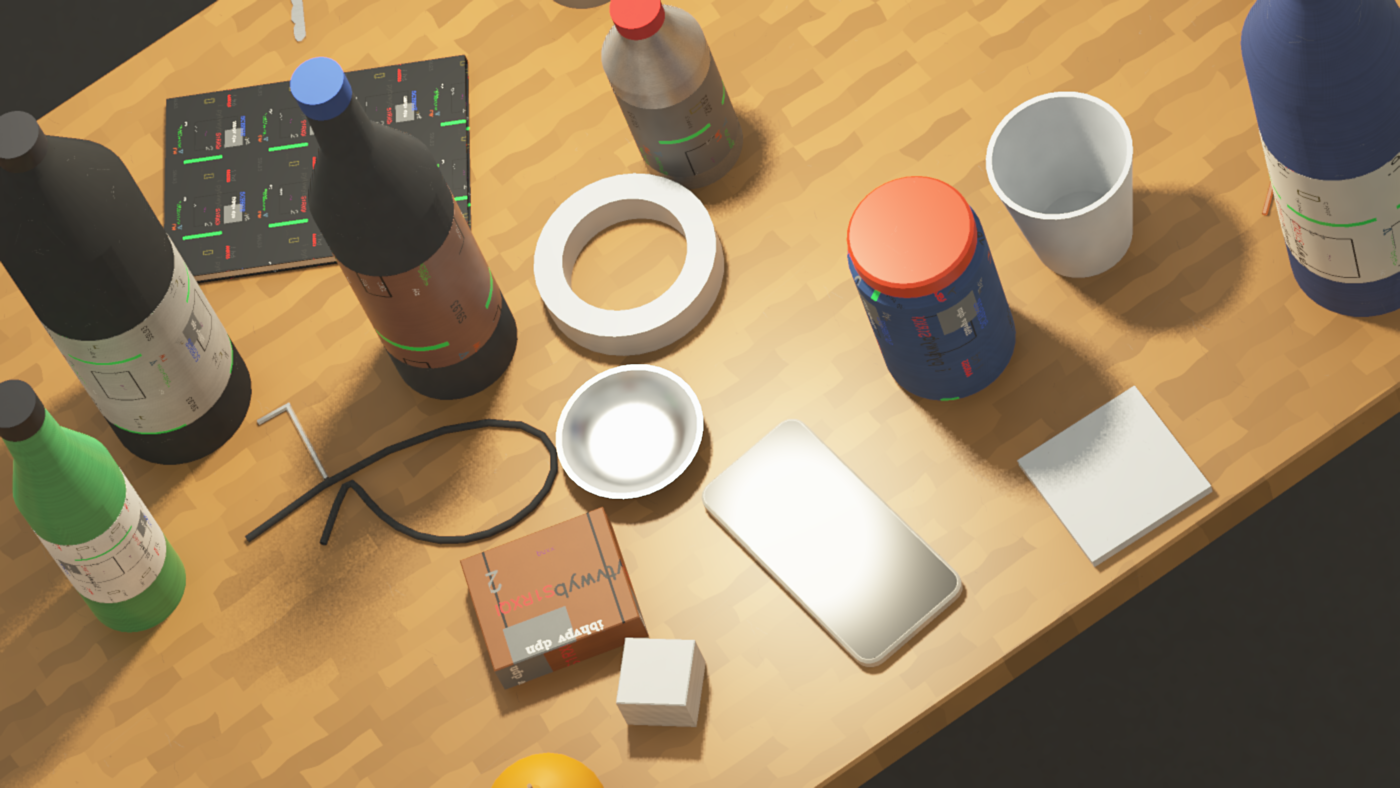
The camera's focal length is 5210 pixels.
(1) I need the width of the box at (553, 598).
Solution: ~0.09 metres.
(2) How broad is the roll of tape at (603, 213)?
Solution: ~0.11 metres.
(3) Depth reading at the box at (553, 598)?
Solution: ~2.96 metres.
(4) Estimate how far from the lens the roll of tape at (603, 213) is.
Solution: ~3.09 metres.
